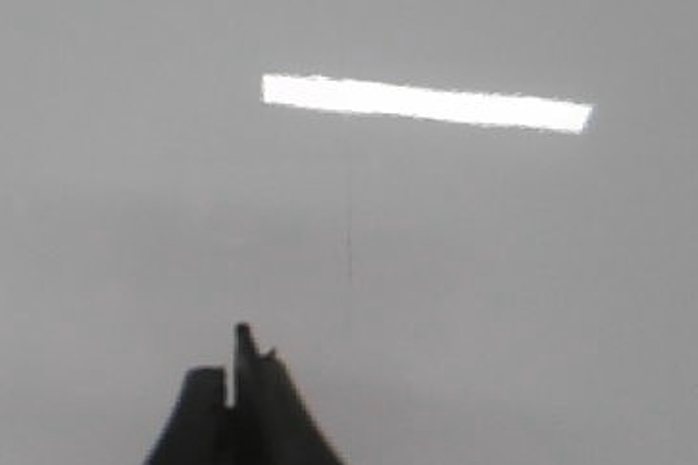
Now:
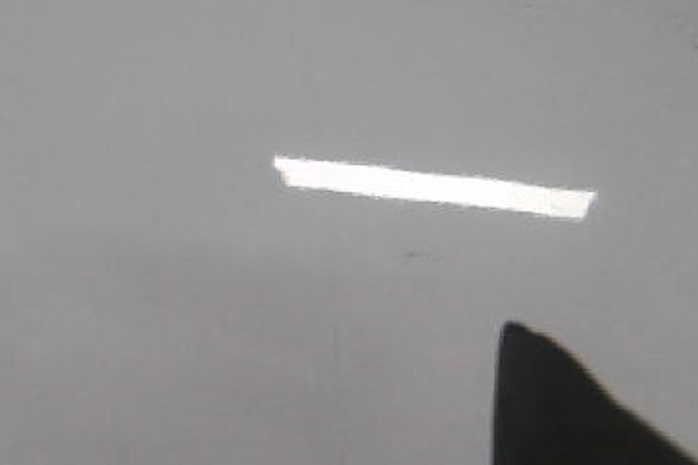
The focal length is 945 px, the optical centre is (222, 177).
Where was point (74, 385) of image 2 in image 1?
[39, 137]
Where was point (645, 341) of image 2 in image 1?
[697, 60]
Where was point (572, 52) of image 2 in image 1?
out of view
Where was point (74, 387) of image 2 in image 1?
[39, 139]
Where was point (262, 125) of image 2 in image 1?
out of view
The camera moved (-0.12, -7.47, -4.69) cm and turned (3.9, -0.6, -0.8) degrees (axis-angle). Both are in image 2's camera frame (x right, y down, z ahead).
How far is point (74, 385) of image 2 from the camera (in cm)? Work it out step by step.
Same point in image 1: (39, 137)
Lens distortion: small
Corrected for the turn = (39, 137) rotated by (-3.9, 0.6, 0.8) degrees = (49, 199)
Parallax in y = 199 - 385 = -186 px
Pixels from centre = 199 - 177 = 22 px
Depth = (focal length * move down - pixels from centre * move ahead) / parallax = (945 * (-7.47) - 22 * (-4.69)) / (-186) = (-7059.15 - (-103.18)) / (-186) = -6955.97 / (-186) = 37.4 cm
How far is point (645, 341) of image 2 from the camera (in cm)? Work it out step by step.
Same point in image 1: (697, 60)
Lens distortion: small
Corrected for the turn = (697, 60) rotated by (-3.9, 0.6, 0.8) degrees = (708, 131)
Parallax in y = 131 - 341 = -210 px
Pixels from centre = 131 - 177 = -46 px
Depth = (focal length * move down - pixels from centre * move ahead) / parallax = (945 * (-7.47) - (-46) * (-4.69)) / (-210) = (-7059.15 - 215.74) / (-210) = -7274.89 / (-210) = 34.6 cm
